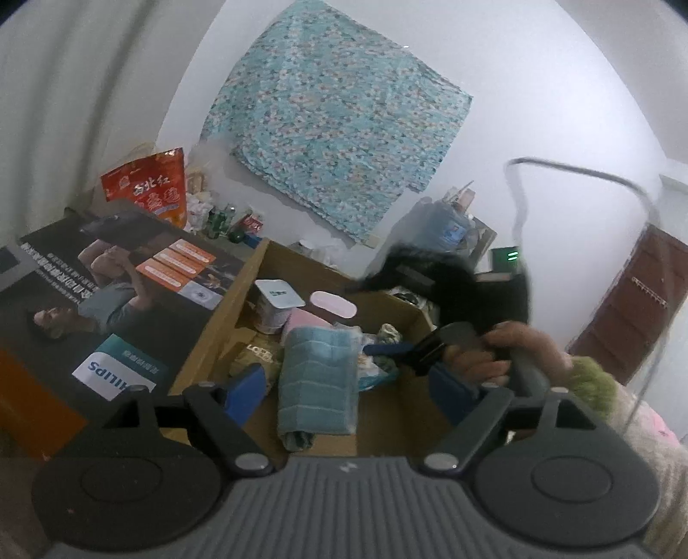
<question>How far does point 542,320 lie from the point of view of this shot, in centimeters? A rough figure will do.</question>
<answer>about 240 cm</answer>
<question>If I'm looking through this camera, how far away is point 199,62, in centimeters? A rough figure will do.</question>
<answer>about 107 cm</answer>
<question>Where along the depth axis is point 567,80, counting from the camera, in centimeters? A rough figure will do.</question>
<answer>about 154 cm</answer>
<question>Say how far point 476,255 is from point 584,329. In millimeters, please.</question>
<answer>about 1758 mm</answer>
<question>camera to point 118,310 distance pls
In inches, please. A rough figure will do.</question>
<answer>about 15 in</answer>
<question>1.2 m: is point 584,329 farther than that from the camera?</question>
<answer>yes</answer>
